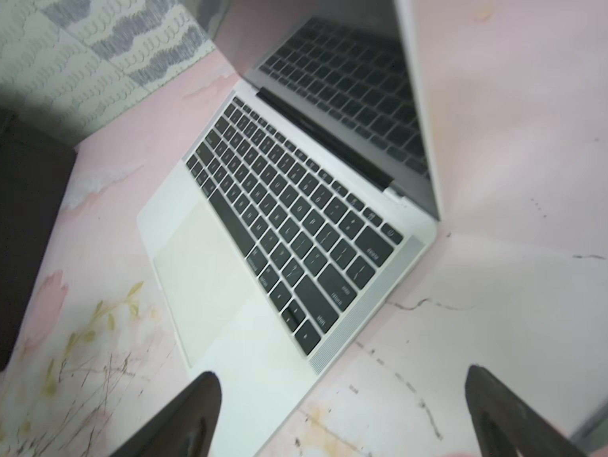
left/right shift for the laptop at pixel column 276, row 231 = 5.6 cm left
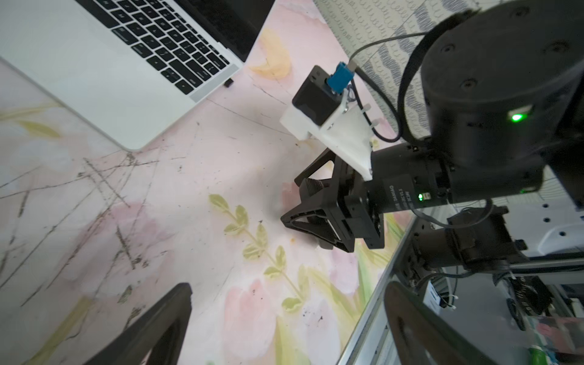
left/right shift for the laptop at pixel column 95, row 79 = 19.7 cm left
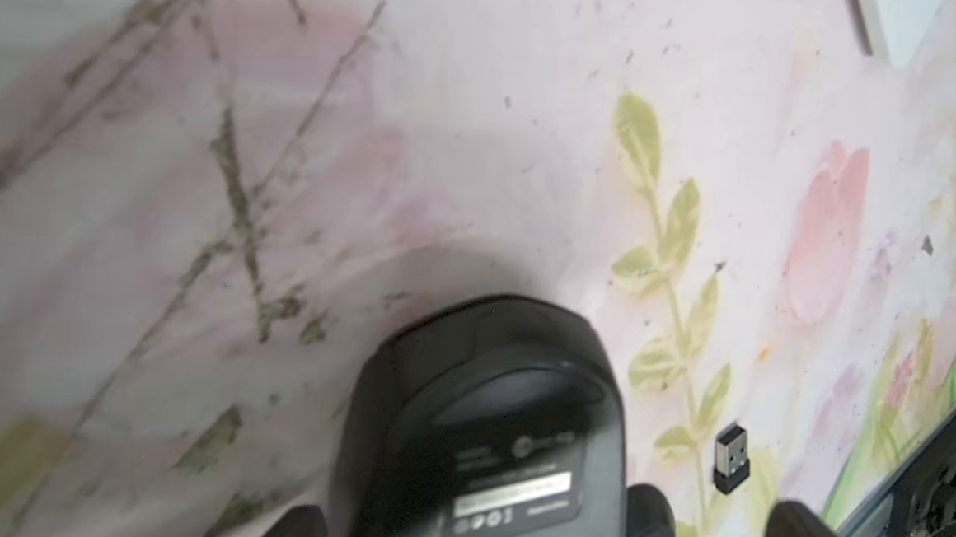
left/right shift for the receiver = 6.6 cm right
